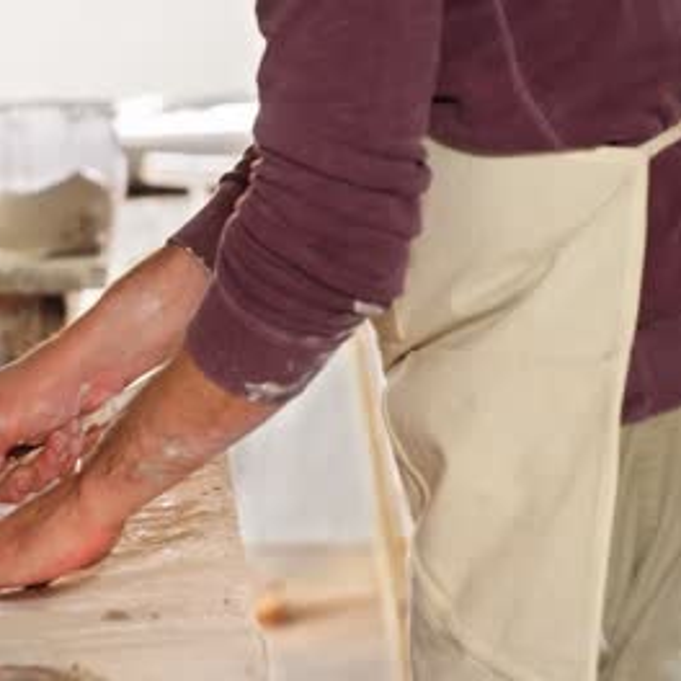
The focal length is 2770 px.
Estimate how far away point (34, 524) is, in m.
1.582
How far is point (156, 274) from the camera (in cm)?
167.9
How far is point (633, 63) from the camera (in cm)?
147.6
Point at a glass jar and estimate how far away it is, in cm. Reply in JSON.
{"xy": [50, 174], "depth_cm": 255.8}
